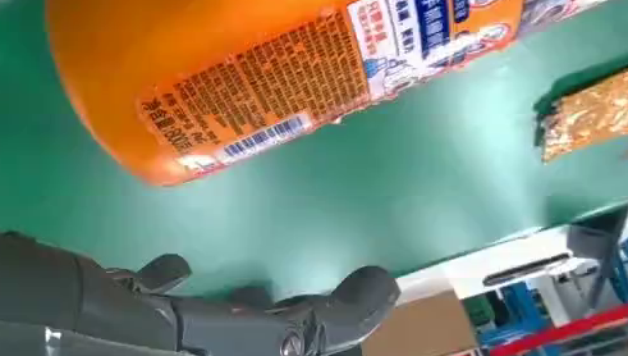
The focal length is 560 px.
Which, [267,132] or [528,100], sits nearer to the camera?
[267,132]

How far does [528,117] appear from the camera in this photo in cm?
42.0

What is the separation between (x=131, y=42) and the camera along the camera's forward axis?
138 millimetres

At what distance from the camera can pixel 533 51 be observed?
1.093ft

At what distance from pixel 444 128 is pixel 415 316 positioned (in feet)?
2.69

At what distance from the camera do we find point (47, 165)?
0.29 m

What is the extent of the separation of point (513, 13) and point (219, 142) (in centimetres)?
9.2

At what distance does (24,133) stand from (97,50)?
14.3 cm

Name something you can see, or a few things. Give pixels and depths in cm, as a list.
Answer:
- bottle (379, 16): 14.4 cm

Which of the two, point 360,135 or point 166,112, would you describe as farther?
point 360,135

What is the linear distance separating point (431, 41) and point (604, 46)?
0.24 m

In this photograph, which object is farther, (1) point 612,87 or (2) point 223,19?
(1) point 612,87

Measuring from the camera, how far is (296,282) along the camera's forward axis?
68.1 cm

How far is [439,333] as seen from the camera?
1.12 m

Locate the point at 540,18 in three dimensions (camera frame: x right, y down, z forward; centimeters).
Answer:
(6.6, -4.7, 16.9)

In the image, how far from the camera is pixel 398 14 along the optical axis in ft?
0.48

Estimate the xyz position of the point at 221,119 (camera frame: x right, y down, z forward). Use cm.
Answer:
(-2.7, -1.7, 15.6)

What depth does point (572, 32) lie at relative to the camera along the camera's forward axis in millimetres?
325
